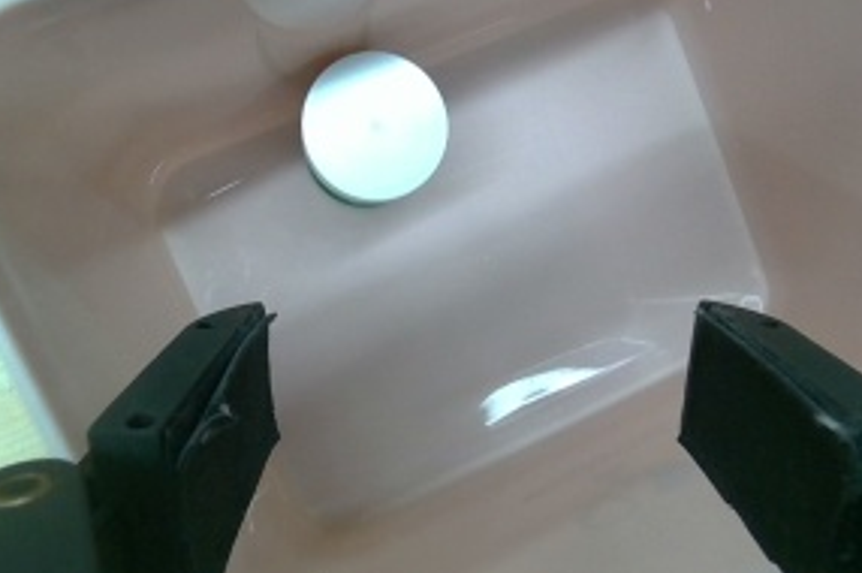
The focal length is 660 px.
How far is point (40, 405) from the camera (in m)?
0.10
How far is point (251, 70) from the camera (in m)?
0.18
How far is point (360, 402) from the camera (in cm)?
23.8
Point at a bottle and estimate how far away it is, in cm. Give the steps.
Location: (375, 125)
Opposite edges: (375, 52), (375, 203)
Size in the image = 203 - 52 = 151 px
True size: about 4.0 cm
Depth = focal length * true size / size in the image = 660 * 4.0 / 151 = 17.5 cm
